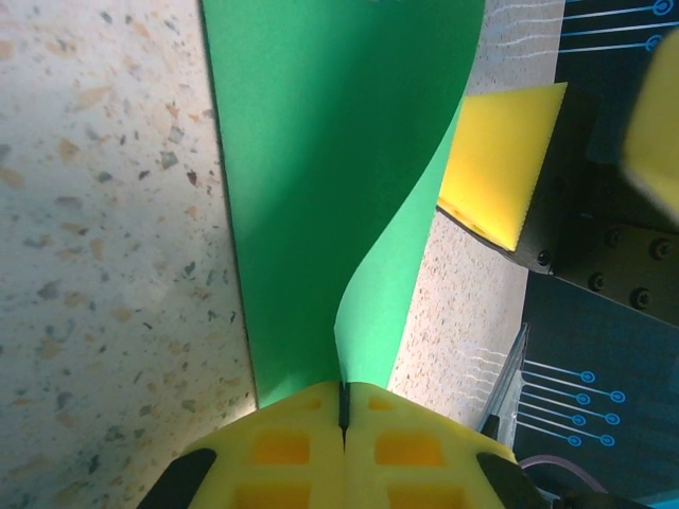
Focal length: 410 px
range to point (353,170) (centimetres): 9.1
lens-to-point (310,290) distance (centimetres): 9.3
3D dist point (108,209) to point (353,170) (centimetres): 4.9
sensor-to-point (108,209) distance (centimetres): 6.2
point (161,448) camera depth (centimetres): 7.7
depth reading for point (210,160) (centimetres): 7.7
